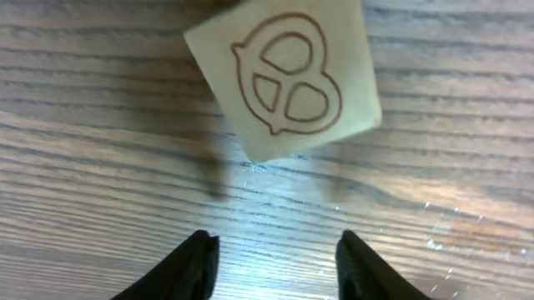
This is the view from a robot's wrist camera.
How far left or right, up or down, and forward or back must the fingertips move to reach the tower near (284,76)? Use cm. Reply in plain English. Answer: To get to the tower near (284,76): 0.4 centimetres to the right, 6.2 centimetres up and 1.9 centimetres back.
